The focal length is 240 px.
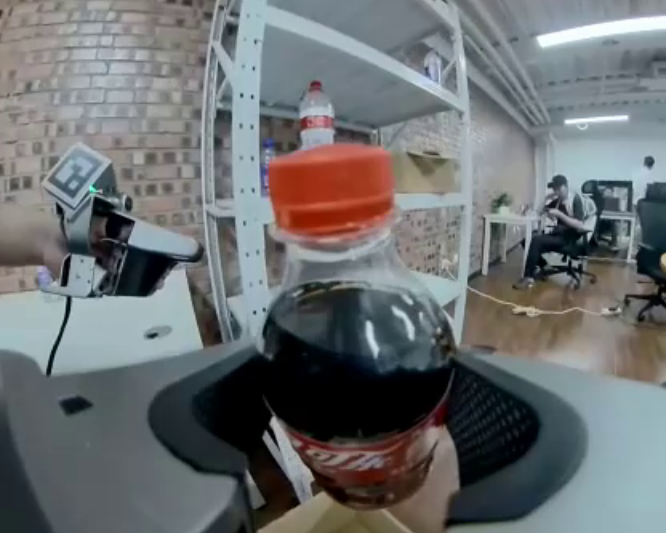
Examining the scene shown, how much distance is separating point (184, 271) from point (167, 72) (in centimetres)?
80.5

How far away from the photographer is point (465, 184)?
0.904 metres

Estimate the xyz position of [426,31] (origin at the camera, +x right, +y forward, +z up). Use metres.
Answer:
(0.432, 0.764, 1.117)

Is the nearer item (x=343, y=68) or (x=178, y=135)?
(x=343, y=68)

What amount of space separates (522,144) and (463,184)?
4275mm

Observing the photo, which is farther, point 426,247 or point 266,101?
point 426,247

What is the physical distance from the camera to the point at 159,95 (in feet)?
2.294

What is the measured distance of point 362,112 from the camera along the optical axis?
1004mm

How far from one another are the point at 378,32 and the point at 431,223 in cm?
141.7

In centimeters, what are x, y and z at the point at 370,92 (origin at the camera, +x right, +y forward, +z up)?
(13.2, 75.3, 65.5)

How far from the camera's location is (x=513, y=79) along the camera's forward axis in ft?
6.514

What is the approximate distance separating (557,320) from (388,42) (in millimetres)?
2339

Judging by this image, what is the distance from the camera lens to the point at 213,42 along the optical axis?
67.1cm

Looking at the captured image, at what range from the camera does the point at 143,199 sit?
78.9 centimetres

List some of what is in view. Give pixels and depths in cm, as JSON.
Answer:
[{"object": "dark cola bottle", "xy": [356, 356], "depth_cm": 7.5}]

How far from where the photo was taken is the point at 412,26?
0.745 meters

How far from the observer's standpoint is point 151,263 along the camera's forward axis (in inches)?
9.45

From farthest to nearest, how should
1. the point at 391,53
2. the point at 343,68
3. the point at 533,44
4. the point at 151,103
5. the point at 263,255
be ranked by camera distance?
the point at 533,44
the point at 391,53
the point at 151,103
the point at 343,68
the point at 263,255
